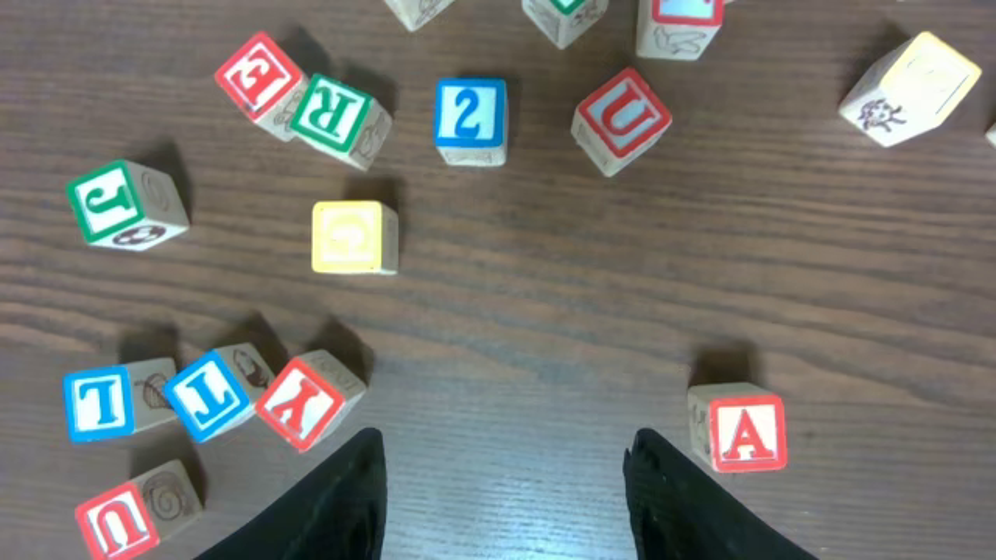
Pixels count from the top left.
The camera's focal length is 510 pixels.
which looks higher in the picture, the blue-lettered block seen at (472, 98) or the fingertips the blue-lettered block seen at (472, 98)
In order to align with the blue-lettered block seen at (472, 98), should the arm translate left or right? left
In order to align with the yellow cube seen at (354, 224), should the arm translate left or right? left
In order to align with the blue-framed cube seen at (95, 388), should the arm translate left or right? left
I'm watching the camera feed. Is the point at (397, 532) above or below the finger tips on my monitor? below
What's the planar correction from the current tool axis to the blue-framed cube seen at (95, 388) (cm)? left 17.7 centimetres, down 6.7 centimetres
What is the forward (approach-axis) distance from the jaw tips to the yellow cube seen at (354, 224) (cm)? 13.3 centimetres
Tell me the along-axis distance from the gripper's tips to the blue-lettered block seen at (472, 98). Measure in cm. 15.6 centimetres
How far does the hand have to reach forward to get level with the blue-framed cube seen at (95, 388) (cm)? 10.5 centimetres
